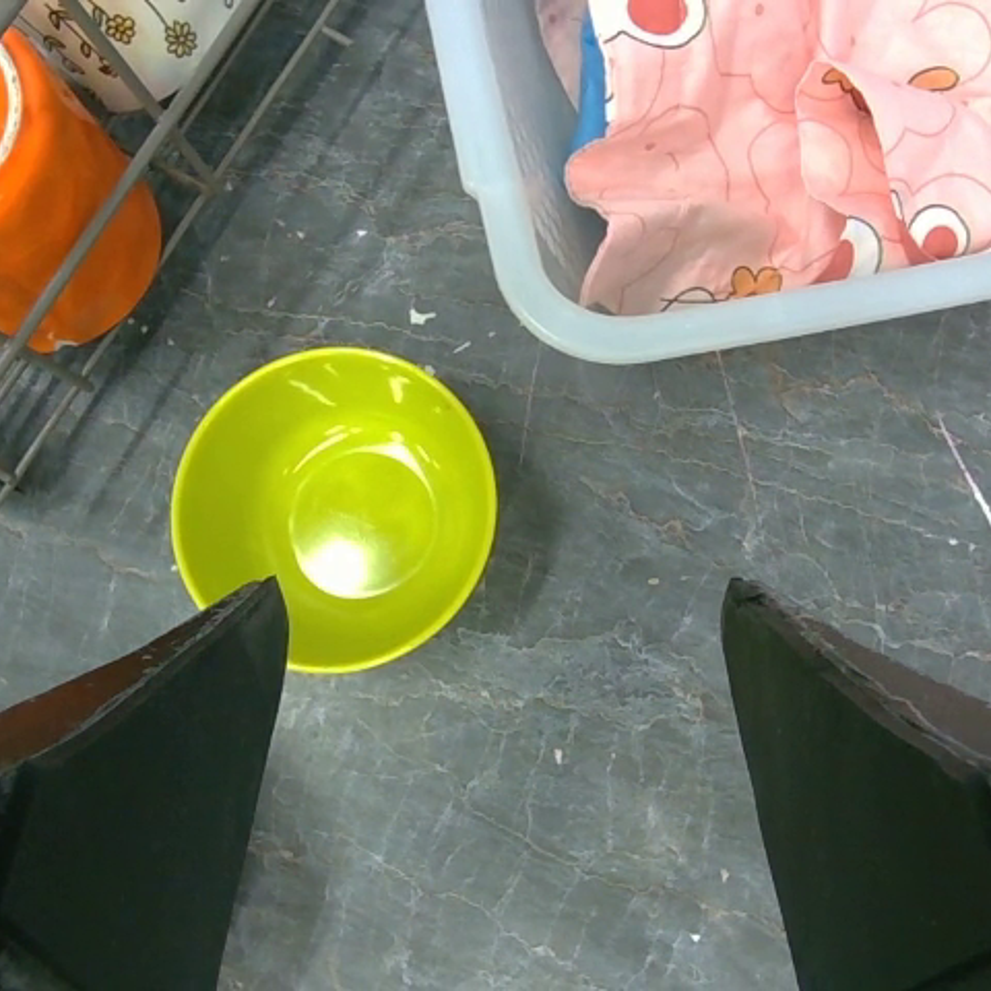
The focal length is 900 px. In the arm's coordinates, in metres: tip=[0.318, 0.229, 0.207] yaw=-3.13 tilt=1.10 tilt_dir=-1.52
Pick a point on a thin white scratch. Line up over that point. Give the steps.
Thin white scratch: at (938, 413)
Going straight down, the gripper lands at: (541, 652)
Offset right in the picture ≈ 0.156 m
Offset up in the picture ≈ 0.091 m
Picture right, in the arm's axes = (cos(yaw), sin(yaw)) = (cos(-3.13), sin(-3.13)) = (-1.000, -0.012)
Picture up, in the arm's axes = (-sin(yaw), cos(yaw)) = (0.012, -1.000)
Move = offset right * picture right + offset up * picture up = 0.156 * (-1.000, -0.012) + 0.091 * (0.012, -1.000) = (-0.155, -0.093) m
Goal = tip + move = (0.318, 0.229) + (-0.155, -0.093) = (0.163, 0.136) m
Distance to move = sqrt((-0.155)^2 + (-0.093)^2) = 0.181 m
Already lined up (within 0.02 m)? 0.181 >= 0.02, so no
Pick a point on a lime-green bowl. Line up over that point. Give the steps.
Lime-green bowl: at (337, 486)
Going straight down, the gripper lands at: (541, 652)
Offset right in the picture ≈ -0.079 m
Offset up in the picture ≈ 0.063 m
Picture right, in the arm's axes = (cos(yaw), sin(yaw)) = (cos(-3.13), sin(-3.13)) = (-1.000, -0.012)
Picture up, in the arm's axes = (-sin(yaw), cos(yaw)) = (0.012, -1.000)
Move = offset right * picture right + offset up * picture up = -0.079 * (-1.000, -0.012) + 0.063 * (0.012, -1.000) = (0.080, -0.062) m
Goal = tip + move = (0.318, 0.229) + (0.080, -0.062) = (0.398, 0.167) m
Distance to move = sqrt(0.080^2 + (-0.062)^2) = 0.101 m
Already lined up (within 0.02 m)? 0.101 >= 0.02, so no
